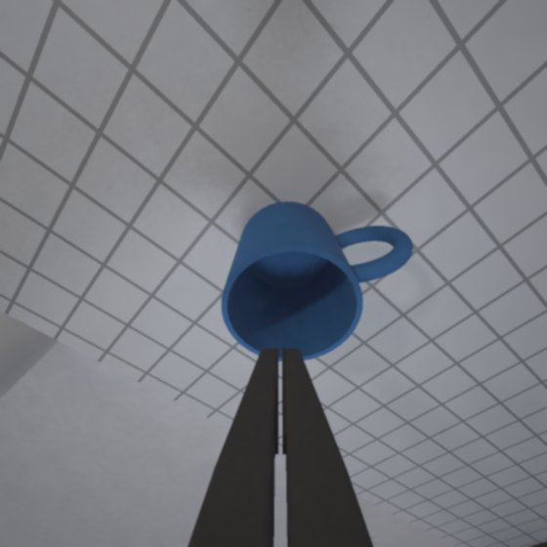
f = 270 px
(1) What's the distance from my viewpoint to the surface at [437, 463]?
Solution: about 13.6 in
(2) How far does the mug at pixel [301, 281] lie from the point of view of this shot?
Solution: about 8.5 in
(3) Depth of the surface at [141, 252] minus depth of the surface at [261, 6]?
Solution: about 2.7 in
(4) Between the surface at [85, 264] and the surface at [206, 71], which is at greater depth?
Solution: the surface at [85, 264]
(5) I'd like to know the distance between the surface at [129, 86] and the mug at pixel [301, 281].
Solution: about 6.6 in
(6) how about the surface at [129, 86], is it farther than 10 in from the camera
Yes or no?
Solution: no
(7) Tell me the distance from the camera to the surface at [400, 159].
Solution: about 6.9 in
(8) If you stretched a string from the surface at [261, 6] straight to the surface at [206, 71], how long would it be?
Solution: about 1.7 in
